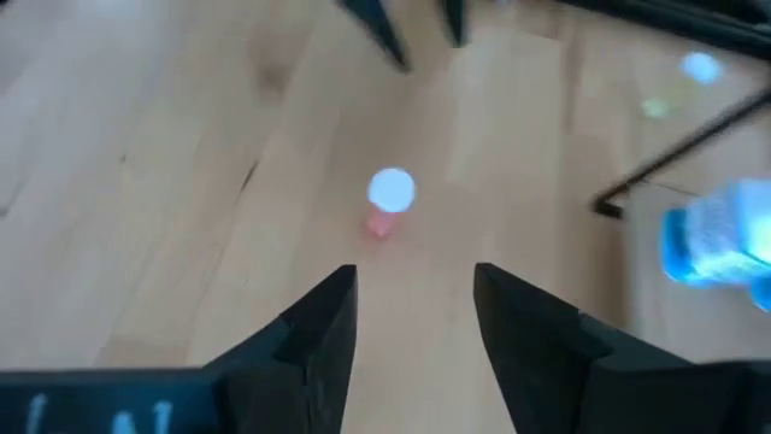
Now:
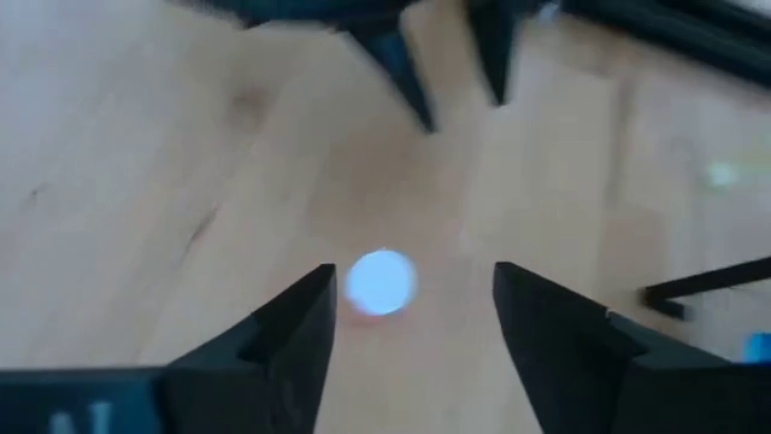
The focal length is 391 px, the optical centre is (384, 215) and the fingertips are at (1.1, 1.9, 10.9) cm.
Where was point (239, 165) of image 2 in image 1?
[272, 121]
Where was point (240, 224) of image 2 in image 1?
[280, 166]
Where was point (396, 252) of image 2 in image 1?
[401, 168]
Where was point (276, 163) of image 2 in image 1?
[301, 117]
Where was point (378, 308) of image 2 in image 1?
[391, 207]
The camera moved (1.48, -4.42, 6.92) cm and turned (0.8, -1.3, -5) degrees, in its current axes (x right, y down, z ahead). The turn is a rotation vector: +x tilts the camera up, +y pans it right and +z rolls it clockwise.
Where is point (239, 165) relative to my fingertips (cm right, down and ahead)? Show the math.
Match in image 1: (272, 121)
Lens distortion: small
With the camera's turn undone = (272, 121) rotated by (-0.8, 1.3, 5) degrees = (290, 118)
Disparity in x = 290 - 239 = 51 px
Pixels from centre = 290 - 384 = -94 px
Depth = (focal length * move right - pixels from centre * move ahead) / disparity = (391 * 1.48 - (-94) * 6.92) / 51 = (578.68 - (-650.48)) / 51 = 1229.16 / 51 = 24.1 cm
Right of the camera = (x - centre x) * depth / focal length = (239 - 384) * 24.1 / 391 = -8.9 cm
Down from the camera = (y - centre y) * depth / focal length = (165 - 215) * 24.1 / 391 = -3.1 cm
Offset = (right, down, depth) - fingertips = (-8.9, -3.1, 24.1) - (1.1, 1.9, 10.9) = (-10.0, -5.0, 13.2) cm
Between the fingers? no
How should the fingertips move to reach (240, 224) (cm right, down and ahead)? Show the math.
Match in image 1: (280, 166)
Lens distortion: small
With the camera's turn undone = (280, 166) rotated by (-0.8, 1.3, 5) degrees = (294, 163)
Disparity in y = 163 - 224 = -61 px
Pixels from centre = 163 - 215 = -52 px
Depth = (focal length * move down - pixels from centre * move ahead) / disparity = (391 * (-4.42) - (-52) * 6.92) / (-61) = (-1728.22 - (-359.84)) / (-61) = -1368.38 / (-61) = 22.4 cm
Right of the camera = (x - centre x) * depth / focal length = (240 - 384) * 22.4 / 391 = -8.2 cm
Down from the camera = (y - centre y) * depth / focal length = (224 - 215) * 22.4 / 391 = 0.5 cm
Offset = (right, down, depth) - fingertips = (-8.2, 0.5, 22.4) - (1.1, 1.9, 10.9) = (-9.3, -1.4, 11.5) cm
Between the fingers? no
